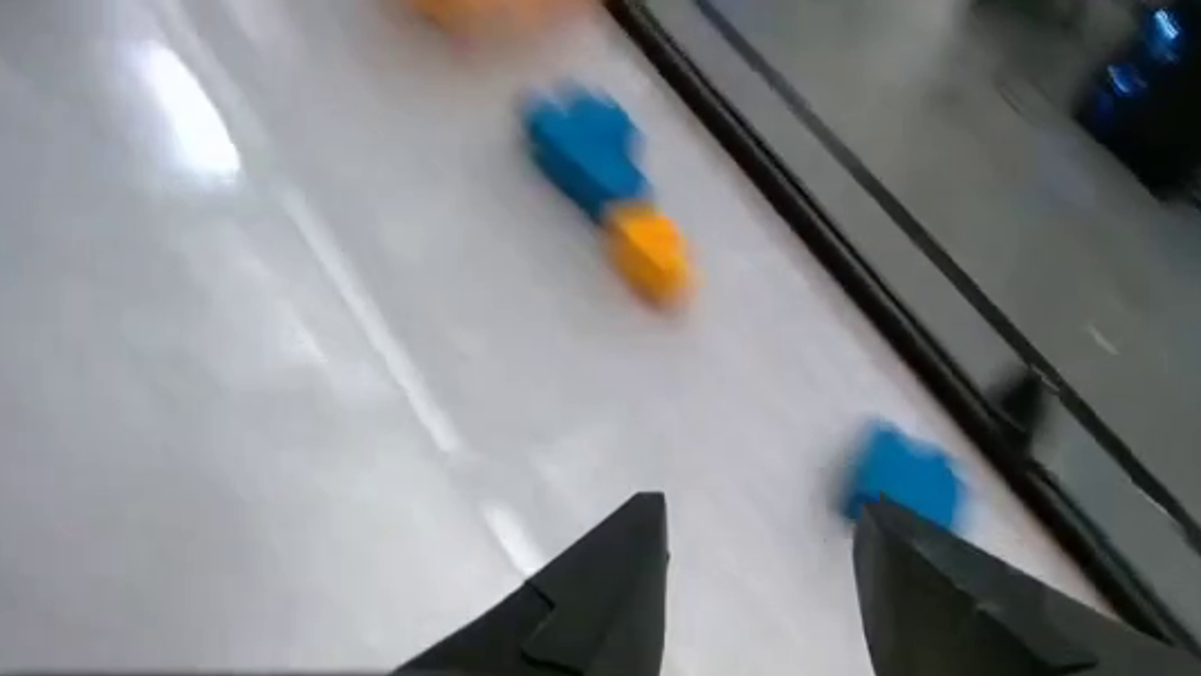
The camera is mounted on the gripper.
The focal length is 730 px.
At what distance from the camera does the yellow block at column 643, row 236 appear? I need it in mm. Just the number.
442
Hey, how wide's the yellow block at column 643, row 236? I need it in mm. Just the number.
45
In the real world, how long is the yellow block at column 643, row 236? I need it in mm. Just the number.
64
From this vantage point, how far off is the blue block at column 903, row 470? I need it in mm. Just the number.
411
